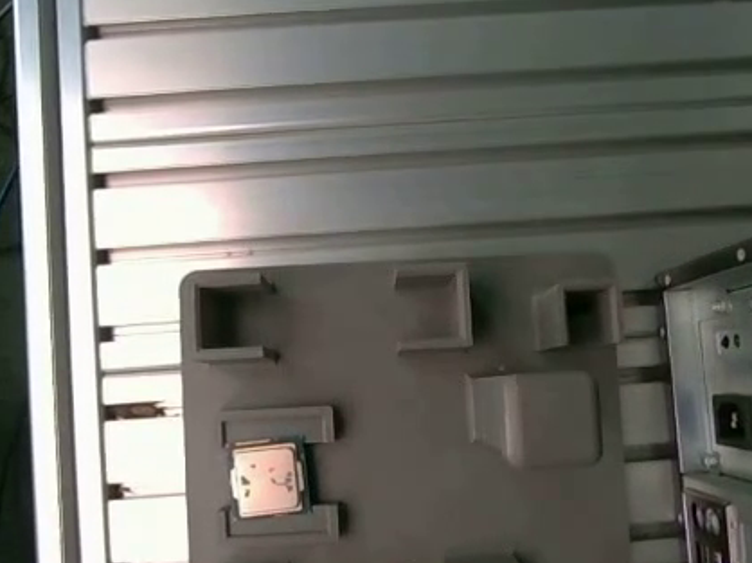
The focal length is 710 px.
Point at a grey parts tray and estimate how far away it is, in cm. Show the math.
Position in the image: (445, 398)
Endpoints: (187, 475), (621, 455)
Size in pixels = sqrt((621 - 187)^2 + (475 - 455)^2) = 434 px
Real size: about 21.6 cm
Depth = focal length * real size / size in pixels = 710 * 21.6 / 434 = 35.3 cm
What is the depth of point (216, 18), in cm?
37.2
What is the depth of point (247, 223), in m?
0.366
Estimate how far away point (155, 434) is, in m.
0.359
